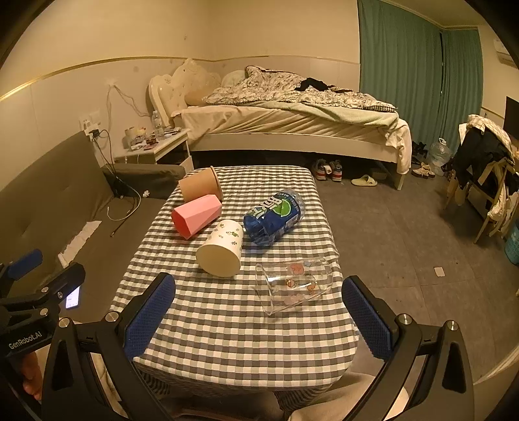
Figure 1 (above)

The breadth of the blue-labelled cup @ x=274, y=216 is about 7 cm.
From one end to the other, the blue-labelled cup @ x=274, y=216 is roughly 12 cm.
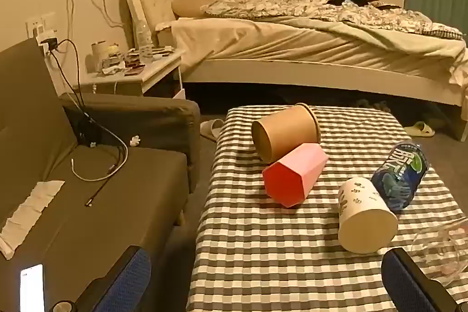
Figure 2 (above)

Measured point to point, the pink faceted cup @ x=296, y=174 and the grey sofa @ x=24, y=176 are 85 cm apart.
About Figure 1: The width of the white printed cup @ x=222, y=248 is 6 cm.
